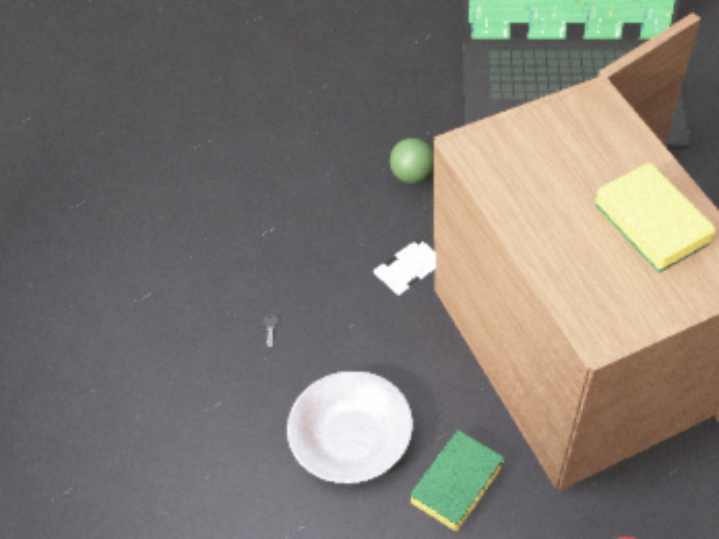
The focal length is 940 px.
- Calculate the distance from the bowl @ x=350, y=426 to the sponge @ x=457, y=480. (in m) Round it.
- 0.16 m
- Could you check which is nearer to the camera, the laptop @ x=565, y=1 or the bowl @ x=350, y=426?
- the bowl
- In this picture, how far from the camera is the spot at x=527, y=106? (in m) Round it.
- 1.09 m
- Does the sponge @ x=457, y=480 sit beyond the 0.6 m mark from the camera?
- yes
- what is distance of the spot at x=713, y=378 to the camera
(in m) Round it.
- 1.05 m
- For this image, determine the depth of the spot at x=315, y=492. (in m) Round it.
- 1.14 m
